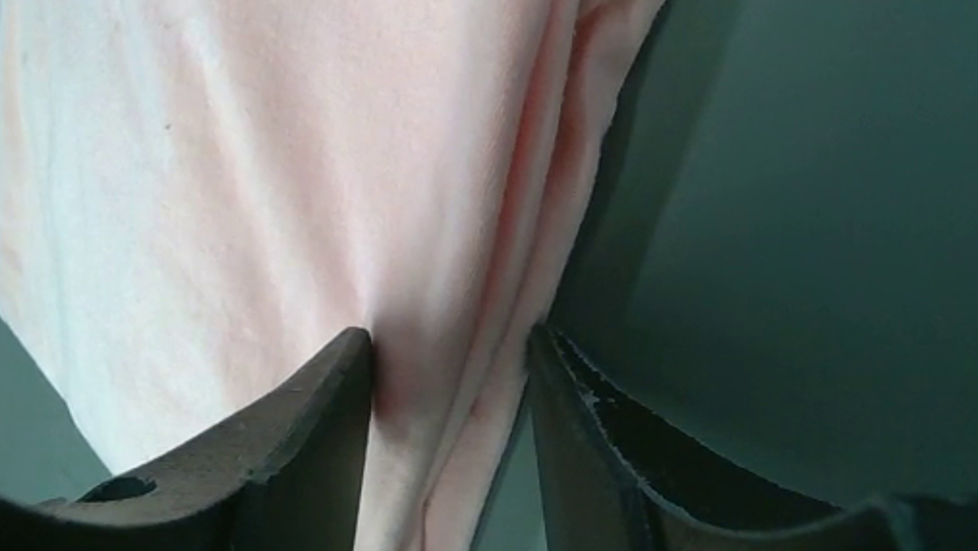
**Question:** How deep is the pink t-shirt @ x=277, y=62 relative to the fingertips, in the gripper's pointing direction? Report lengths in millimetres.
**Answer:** 39

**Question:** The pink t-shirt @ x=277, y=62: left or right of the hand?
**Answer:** left

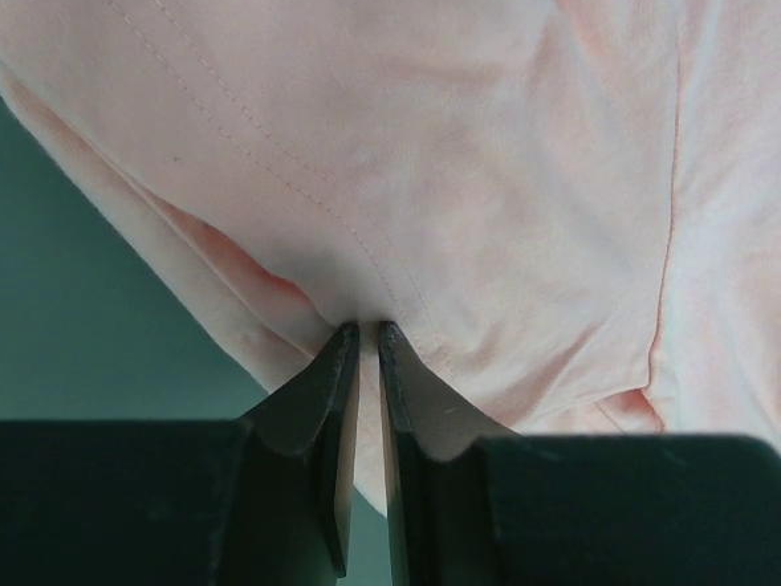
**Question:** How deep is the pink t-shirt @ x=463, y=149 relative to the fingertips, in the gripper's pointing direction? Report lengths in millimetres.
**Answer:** 34

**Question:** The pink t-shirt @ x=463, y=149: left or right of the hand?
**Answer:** right

